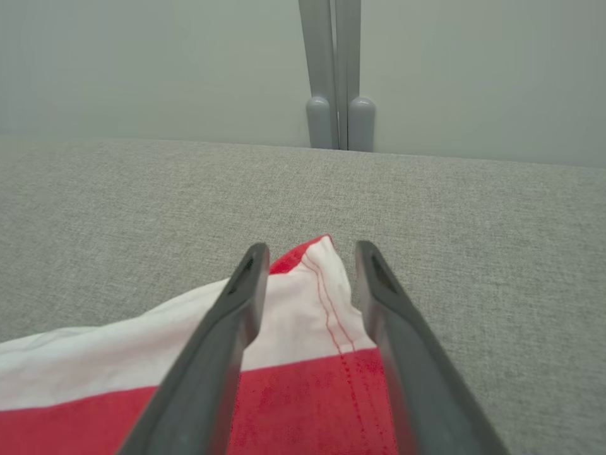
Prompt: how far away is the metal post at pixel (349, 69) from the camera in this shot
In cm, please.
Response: 43.3 cm

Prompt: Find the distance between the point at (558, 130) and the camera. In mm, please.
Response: 418 mm

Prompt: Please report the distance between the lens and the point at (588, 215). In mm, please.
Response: 166 mm

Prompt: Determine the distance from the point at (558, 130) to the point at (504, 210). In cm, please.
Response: 36.2 cm

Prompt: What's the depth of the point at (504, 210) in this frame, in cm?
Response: 17.4 cm

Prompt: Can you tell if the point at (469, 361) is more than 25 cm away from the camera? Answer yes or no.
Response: no

